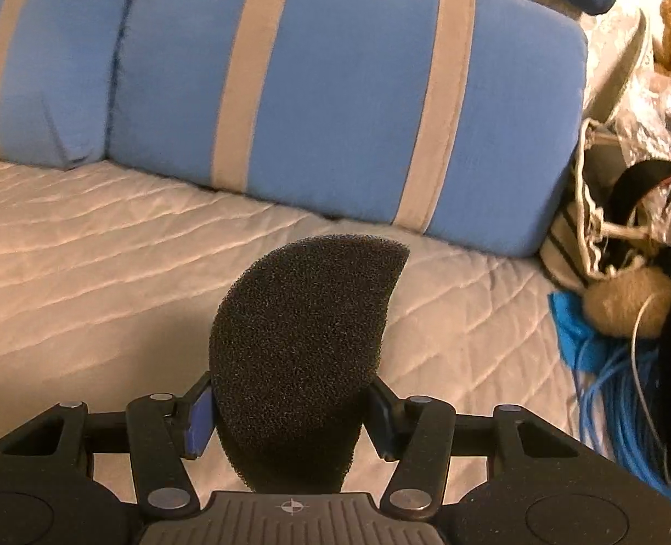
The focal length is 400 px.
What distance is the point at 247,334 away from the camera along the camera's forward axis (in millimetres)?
126

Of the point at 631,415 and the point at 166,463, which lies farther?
the point at 631,415

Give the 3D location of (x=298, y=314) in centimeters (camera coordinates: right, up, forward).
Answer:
(-1.2, -1.4, 13.3)

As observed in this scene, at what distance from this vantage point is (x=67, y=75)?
1.326ft

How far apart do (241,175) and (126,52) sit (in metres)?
0.221

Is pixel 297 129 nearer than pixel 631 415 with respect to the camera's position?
No

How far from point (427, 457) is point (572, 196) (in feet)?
1.612

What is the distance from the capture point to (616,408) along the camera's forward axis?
0.319 meters

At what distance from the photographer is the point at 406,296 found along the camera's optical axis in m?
0.384

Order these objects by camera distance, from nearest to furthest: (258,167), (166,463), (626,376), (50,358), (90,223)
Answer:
(166,463) < (50,358) < (626,376) < (90,223) < (258,167)

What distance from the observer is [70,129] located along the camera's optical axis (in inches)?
16.94

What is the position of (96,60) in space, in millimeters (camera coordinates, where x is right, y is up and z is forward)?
(-300, 280, 416)

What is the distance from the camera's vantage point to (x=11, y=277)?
300 mm

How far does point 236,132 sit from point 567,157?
0.392 meters

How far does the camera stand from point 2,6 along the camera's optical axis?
1.124ft

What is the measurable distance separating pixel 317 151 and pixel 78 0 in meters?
0.396

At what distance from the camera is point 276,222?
1.493ft

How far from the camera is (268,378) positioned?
0.118 meters

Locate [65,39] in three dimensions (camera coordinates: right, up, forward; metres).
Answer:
(-0.342, 0.313, 0.389)

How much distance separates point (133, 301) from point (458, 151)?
0.364 m

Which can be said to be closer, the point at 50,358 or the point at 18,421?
the point at 18,421

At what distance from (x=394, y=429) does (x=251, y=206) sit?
0.411m

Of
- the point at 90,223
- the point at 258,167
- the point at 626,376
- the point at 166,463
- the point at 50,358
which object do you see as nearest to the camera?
the point at 166,463
